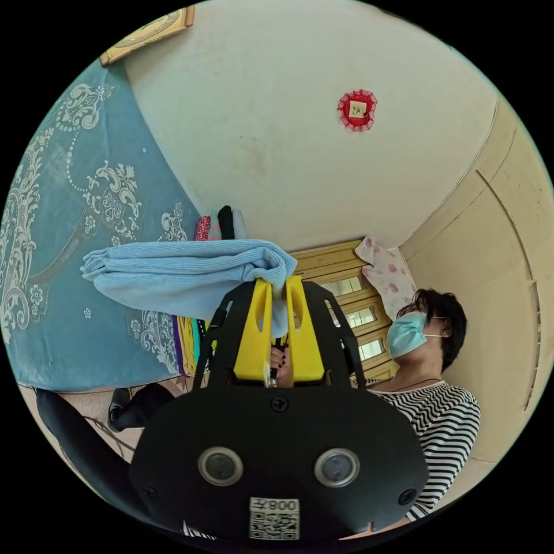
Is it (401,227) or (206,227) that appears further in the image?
(401,227)

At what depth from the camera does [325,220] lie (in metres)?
1.58

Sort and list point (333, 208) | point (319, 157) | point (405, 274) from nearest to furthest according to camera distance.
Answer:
point (319, 157) < point (333, 208) < point (405, 274)

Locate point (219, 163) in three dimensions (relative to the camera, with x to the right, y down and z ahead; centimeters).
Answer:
(-36.0, -72.2, 80.1)

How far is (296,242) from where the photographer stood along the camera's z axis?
188.9 cm

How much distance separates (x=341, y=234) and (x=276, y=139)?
1.44m

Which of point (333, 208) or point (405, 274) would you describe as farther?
point (405, 274)

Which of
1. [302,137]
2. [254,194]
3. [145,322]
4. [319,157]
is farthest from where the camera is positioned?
[254,194]

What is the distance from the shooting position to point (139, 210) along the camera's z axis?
48.2cm

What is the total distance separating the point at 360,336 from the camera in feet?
5.50

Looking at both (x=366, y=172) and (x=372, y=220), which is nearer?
(x=366, y=172)

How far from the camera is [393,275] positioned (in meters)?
1.79

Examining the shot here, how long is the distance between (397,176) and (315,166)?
841 millimetres

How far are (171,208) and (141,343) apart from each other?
706 mm

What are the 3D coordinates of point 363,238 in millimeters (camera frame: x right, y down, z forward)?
(1209, -594, 2065)

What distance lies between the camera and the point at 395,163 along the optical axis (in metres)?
0.91

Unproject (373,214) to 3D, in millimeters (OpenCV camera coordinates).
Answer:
(1109, -759, 1593)

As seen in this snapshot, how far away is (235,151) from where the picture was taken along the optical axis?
75.5 cm

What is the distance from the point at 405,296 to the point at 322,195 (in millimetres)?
1608

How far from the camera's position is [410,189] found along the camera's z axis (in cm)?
119.1

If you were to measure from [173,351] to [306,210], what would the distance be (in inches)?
56.68

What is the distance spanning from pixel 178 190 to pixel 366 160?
134.7 cm

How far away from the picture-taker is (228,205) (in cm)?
114.7
